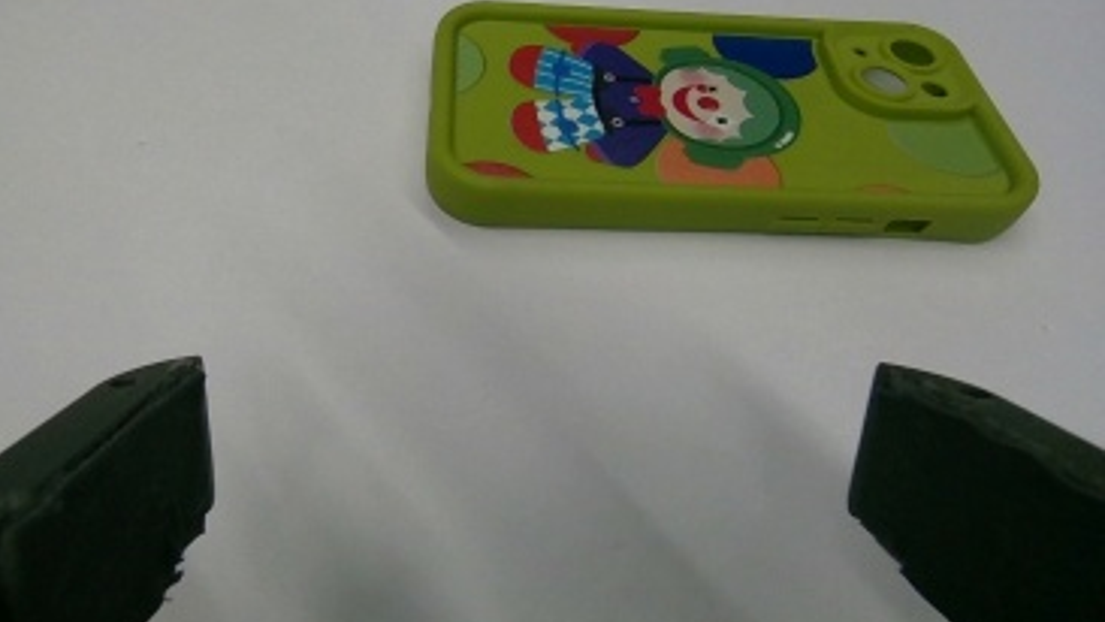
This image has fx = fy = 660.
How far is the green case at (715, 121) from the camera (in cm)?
17.1
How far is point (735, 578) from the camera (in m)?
0.12
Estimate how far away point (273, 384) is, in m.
0.14
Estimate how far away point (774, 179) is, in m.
0.16
